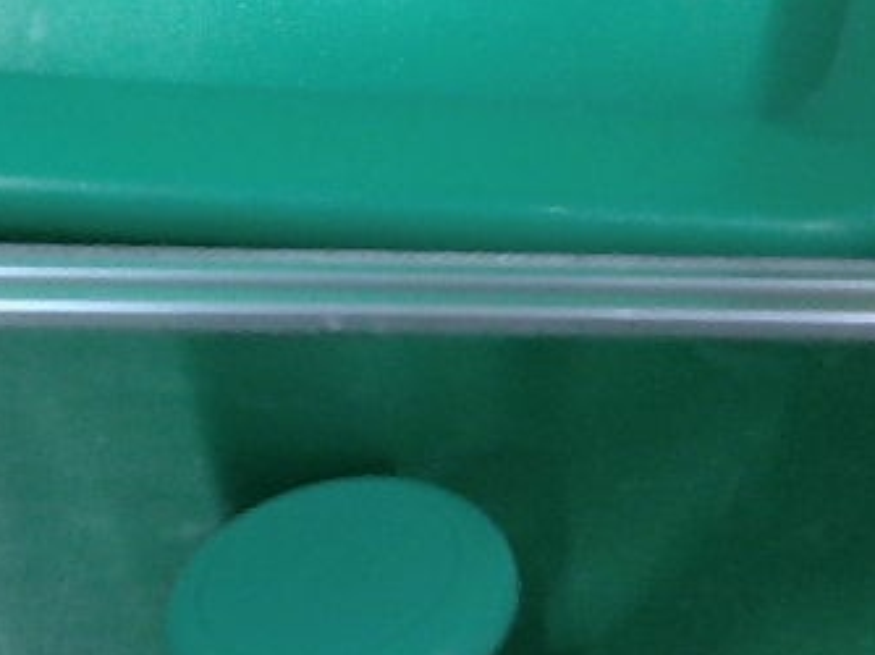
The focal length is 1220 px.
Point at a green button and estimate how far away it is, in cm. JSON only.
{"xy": [328, 619], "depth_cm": 13.5}
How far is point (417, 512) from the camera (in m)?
0.147
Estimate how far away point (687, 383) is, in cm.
14.3
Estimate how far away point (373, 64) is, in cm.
19.4
